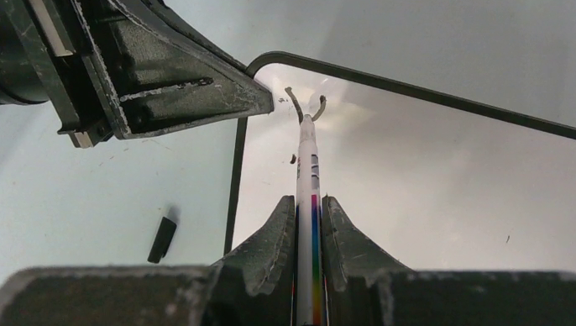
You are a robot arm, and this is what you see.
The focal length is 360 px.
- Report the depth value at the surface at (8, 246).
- 34.2 cm
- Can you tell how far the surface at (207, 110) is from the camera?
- 20.7 cm
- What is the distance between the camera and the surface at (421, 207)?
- 22.8 cm
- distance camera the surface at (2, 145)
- 35.8 cm
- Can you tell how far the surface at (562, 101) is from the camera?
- 36.8 cm
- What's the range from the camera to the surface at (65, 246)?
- 34.2 cm
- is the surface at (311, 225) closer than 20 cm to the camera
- yes
